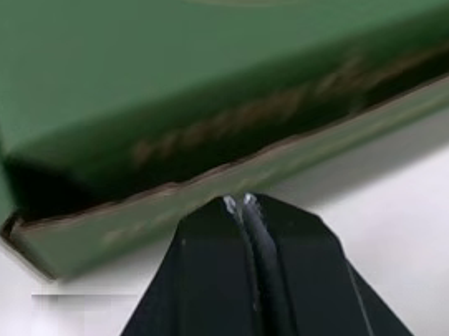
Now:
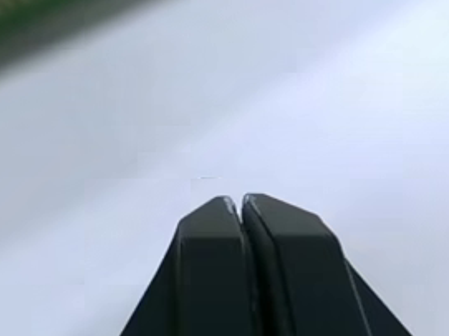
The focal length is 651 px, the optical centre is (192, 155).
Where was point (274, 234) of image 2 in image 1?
on the gripper
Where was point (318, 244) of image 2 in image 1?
on the gripper
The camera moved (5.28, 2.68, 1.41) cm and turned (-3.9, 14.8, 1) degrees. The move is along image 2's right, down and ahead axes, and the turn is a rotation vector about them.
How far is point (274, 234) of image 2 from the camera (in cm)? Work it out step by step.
Match in image 1: it moves with the camera, so can't triangulate
Estimated depth ~ 7.7 cm
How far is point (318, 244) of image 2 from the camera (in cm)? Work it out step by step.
Match in image 1: it moves with the camera, so can't triangulate
Estimated depth ~ 7.6 cm
